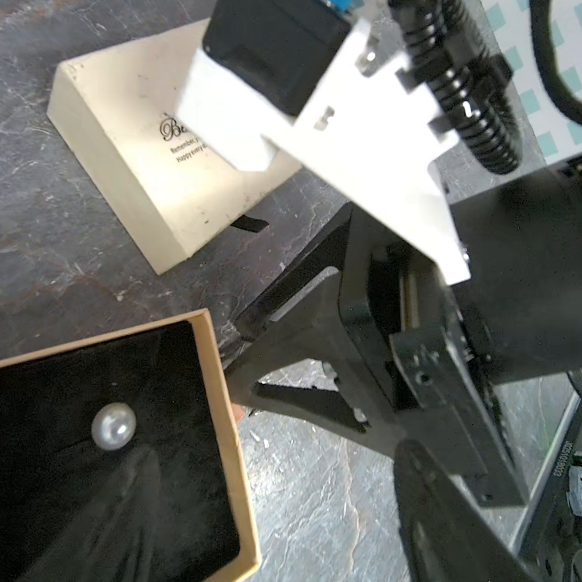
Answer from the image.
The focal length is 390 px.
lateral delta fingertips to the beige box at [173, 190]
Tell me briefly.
For the beige box at [173, 190]: 3.9 cm left.
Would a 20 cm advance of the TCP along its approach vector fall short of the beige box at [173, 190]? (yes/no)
No.
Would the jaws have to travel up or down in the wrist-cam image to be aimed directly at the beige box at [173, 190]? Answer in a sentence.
Go up to aim at the beige box at [173, 190].
